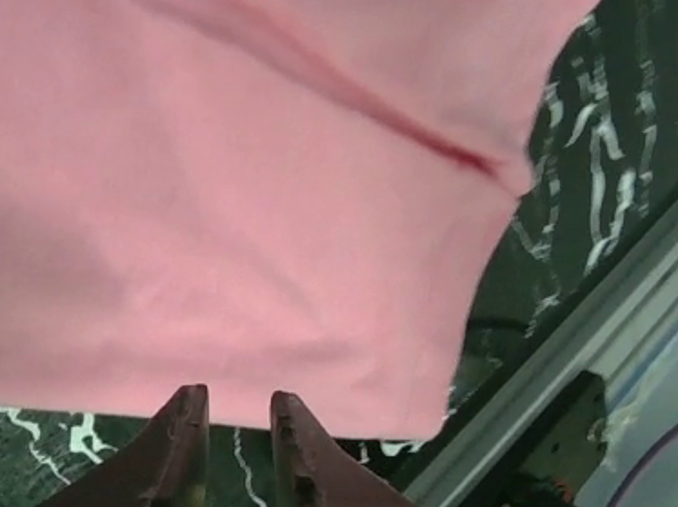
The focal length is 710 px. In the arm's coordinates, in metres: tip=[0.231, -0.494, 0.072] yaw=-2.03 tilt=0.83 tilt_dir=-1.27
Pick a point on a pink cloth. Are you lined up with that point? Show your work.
Pink cloth: pixel (73, 142)
Spot straight below the gripper: (110, 333)
Error right in the picture ≈ -0.007 m
Error up in the picture ≈ 0.051 m
Picture right, in the arm's axes = (cos(yaw), sin(yaw)) = (cos(-2.03), sin(-2.03)) = (-0.443, -0.896)
Picture up, in the arm's axes = (-sin(yaw), cos(yaw)) = (0.896, -0.443)
Move = error right · picture right + error up · picture up = -0.007 · (-0.443, -0.896) + 0.051 · (0.896, -0.443) = (0.049, -0.016) m
New position = tip + move = (0.231, -0.494) + (0.049, -0.016) = (0.280, -0.510) m
Distance to move = √(0.049² + (-0.016)²) = 0.052 m
Lined up (within 0.02 m)? 0.052 ≥ 0.02, so no
